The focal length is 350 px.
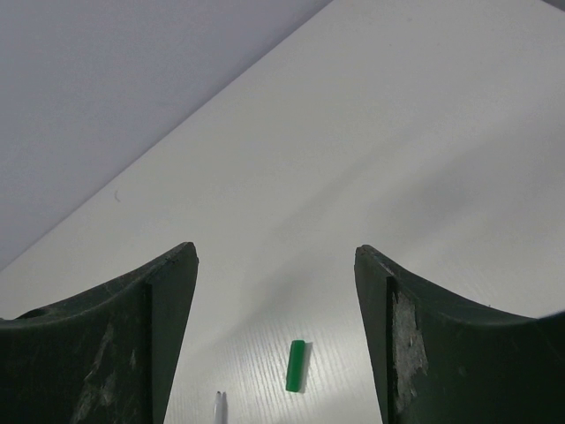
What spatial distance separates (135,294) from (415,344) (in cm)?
7.2

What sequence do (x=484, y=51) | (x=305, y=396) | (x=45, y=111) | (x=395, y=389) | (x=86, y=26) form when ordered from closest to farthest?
(x=395, y=389)
(x=305, y=396)
(x=484, y=51)
(x=86, y=26)
(x=45, y=111)

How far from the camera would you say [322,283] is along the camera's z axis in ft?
1.065

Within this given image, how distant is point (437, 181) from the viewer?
30.7 centimetres

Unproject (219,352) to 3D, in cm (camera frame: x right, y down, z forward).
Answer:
(-7.1, 14.6, 35.2)

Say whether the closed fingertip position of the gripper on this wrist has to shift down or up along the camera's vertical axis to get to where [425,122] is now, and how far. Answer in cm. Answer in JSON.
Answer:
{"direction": "up", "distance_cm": 10.3}

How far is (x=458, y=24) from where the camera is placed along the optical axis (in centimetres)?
37.3

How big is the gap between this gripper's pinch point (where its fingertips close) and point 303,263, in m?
0.200

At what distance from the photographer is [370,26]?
0.450 metres

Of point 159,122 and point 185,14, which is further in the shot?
point 159,122

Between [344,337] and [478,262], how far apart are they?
12.2cm

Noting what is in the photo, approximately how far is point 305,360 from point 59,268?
20.92 inches

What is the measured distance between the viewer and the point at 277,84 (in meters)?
0.504

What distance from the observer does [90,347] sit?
6.9cm

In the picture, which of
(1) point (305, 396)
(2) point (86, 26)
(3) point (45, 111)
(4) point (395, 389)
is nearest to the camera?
(4) point (395, 389)

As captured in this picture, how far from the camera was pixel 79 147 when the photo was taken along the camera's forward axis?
1.955 ft

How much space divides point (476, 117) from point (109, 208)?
22.81 inches

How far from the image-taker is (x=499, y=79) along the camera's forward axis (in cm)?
31.8

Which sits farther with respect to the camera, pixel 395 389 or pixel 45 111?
pixel 45 111

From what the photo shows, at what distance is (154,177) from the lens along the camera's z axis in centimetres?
57.8

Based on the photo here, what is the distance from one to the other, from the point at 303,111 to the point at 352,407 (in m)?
0.334

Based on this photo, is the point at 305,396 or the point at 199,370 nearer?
the point at 305,396

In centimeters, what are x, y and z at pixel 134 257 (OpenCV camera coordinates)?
(-22.6, 7.0, 50.6)

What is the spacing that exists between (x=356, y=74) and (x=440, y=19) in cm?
10.8

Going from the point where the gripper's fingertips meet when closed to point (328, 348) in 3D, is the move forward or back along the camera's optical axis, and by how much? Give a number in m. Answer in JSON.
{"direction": "forward", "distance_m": 0.144}

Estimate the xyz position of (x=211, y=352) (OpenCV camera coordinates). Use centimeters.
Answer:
(-8.0, 14.7, 35.7)

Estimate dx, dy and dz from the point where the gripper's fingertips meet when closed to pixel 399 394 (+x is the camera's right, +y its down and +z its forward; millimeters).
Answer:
(33, 34, -55)
